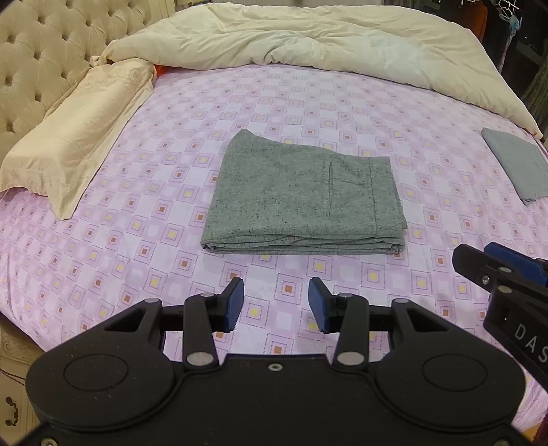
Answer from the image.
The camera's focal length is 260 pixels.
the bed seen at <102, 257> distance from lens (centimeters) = 37.7
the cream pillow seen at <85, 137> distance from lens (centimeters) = 50.0
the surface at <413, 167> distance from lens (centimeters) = 44.9
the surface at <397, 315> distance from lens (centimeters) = 8.4
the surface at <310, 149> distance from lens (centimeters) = 44.7
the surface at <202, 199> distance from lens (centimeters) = 42.7
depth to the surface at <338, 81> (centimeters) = 64.9
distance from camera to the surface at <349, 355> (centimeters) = 6.4
